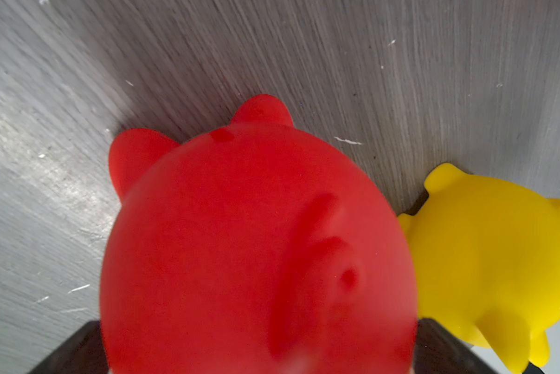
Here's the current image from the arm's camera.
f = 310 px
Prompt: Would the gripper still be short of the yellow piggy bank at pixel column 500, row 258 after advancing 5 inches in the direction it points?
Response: nope

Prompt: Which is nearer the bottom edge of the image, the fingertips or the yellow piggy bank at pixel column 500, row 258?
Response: The fingertips are closer to the bottom edge than the yellow piggy bank at pixel column 500, row 258.

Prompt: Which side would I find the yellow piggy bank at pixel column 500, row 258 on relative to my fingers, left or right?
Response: Right, that's it.

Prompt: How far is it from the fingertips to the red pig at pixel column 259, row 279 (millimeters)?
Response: 35 millimeters from the fingertips.

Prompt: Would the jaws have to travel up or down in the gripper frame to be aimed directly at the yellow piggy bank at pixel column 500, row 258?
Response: Move the gripper down.

